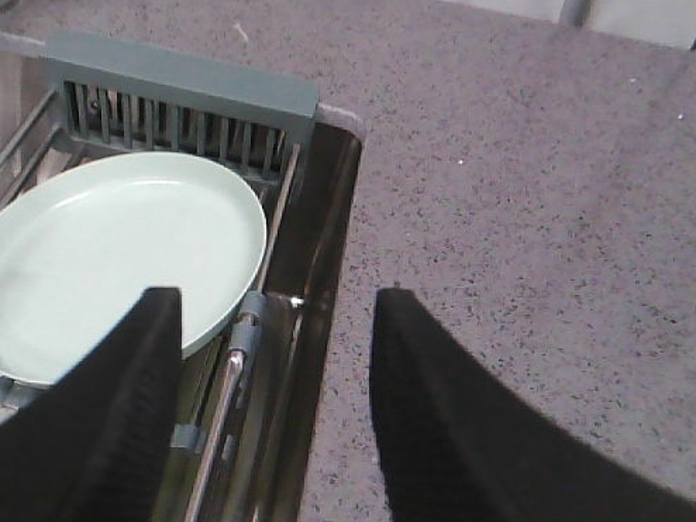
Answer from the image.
From the wrist camera view, is the plate on the gripper's left side?
Yes
Estimate how much forward motion is left before the fingertips come level with the plate. (Unit: cm) Just the number.
27.9
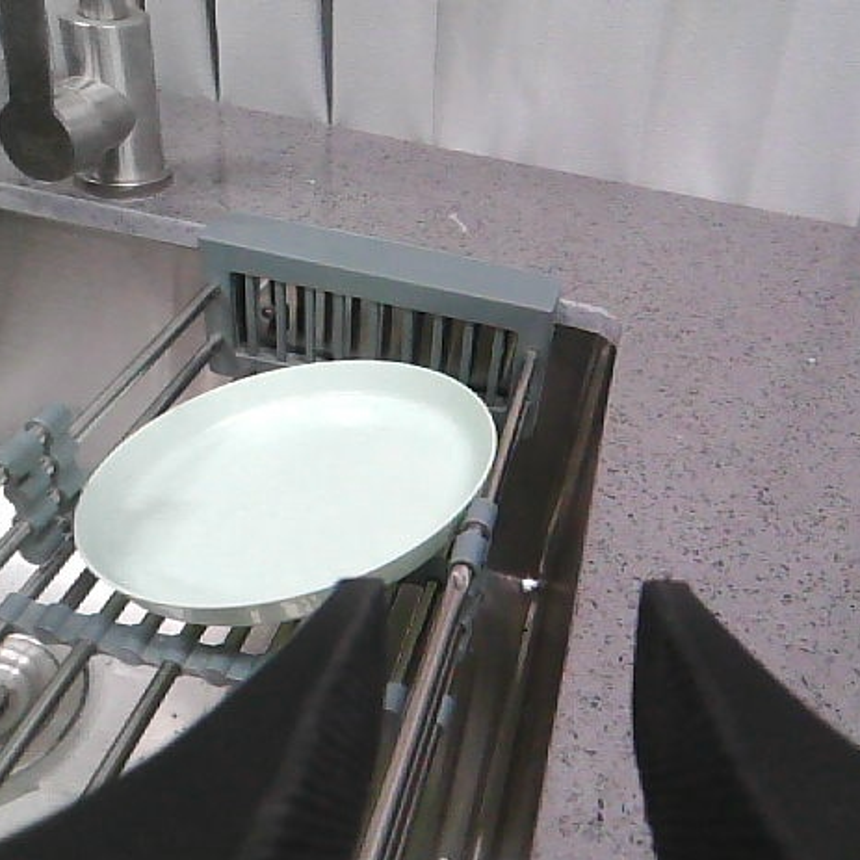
From the wrist camera view, is the plate on the gripper's left side?
Yes
Estimate how much forward motion is left before the fingertips come level with the faucet. (Unit: cm) Just the number.
38.9
